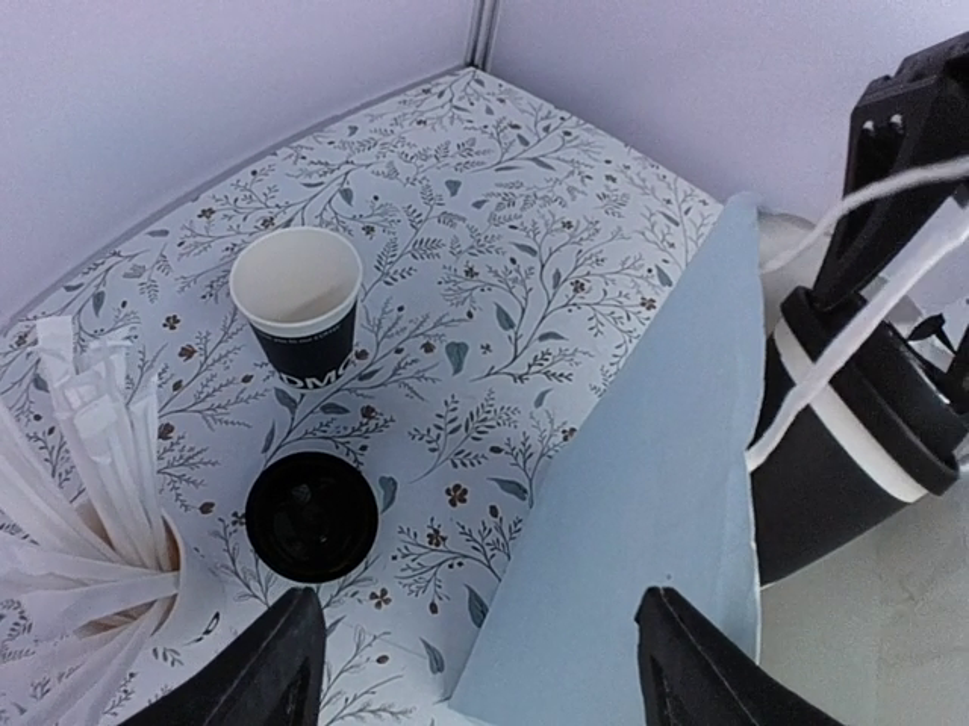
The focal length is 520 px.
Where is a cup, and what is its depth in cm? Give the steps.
Location: (294, 280)
Edge pixels: (256, 333), (363, 270)
Size in the image = √((363 - 256)² + (333 - 270)²) = 124 px
Real size ≈ 8.1 cm
Distance from the camera = focal length × real size / size in the image = 520 × 8.1 / 124 = 34.0 cm
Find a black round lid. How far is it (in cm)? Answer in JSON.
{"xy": [311, 507], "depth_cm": 33.6}
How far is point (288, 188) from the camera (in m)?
0.520
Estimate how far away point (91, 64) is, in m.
0.323
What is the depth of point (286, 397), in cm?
38.6
